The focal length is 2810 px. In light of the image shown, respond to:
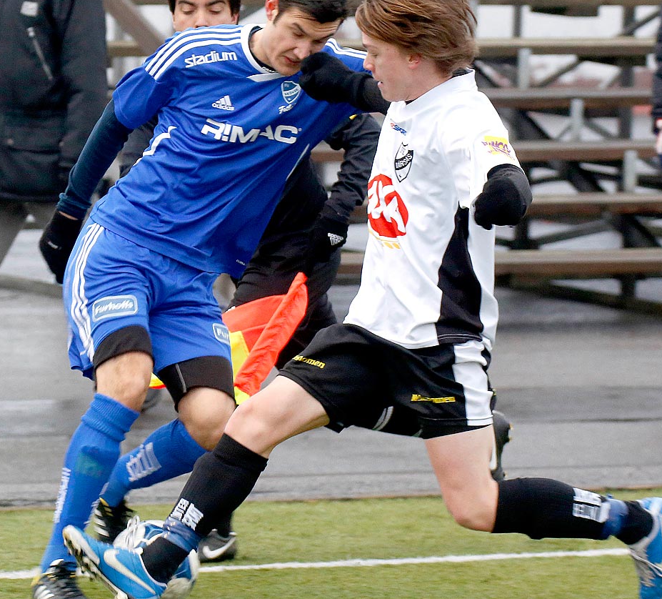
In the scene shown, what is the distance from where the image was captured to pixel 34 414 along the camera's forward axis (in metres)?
13.0

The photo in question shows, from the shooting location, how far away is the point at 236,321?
968cm

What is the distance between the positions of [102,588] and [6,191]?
15.8 feet

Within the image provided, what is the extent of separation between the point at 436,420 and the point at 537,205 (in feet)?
38.3

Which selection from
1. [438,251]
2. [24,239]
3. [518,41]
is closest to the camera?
[438,251]

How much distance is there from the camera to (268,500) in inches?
408

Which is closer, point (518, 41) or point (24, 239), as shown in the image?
point (518, 41)

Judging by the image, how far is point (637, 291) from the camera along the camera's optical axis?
21.6 m

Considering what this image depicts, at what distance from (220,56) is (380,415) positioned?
1358 millimetres

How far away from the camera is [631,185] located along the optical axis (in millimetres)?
19885

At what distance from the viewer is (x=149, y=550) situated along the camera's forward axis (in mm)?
7223

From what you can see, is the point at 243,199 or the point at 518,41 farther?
the point at 518,41

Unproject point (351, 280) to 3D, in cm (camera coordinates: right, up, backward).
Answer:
(15, 14, -2050)

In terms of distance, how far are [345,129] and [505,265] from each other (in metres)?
7.68

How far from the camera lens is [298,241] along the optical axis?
1053 centimetres

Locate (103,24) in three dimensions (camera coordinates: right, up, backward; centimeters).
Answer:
(-102, 123, -1263)

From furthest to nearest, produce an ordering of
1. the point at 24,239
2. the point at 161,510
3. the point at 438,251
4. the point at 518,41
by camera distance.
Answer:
the point at 24,239 > the point at 518,41 > the point at 161,510 > the point at 438,251

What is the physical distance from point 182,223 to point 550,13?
51.3ft

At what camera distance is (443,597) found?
26.7 ft

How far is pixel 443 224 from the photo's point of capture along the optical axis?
7132mm

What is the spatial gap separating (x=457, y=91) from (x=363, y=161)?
3448mm

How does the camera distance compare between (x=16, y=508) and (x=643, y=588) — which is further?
(x=16, y=508)

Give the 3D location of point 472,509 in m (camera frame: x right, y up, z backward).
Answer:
(0.37, -0.54, -7.30)
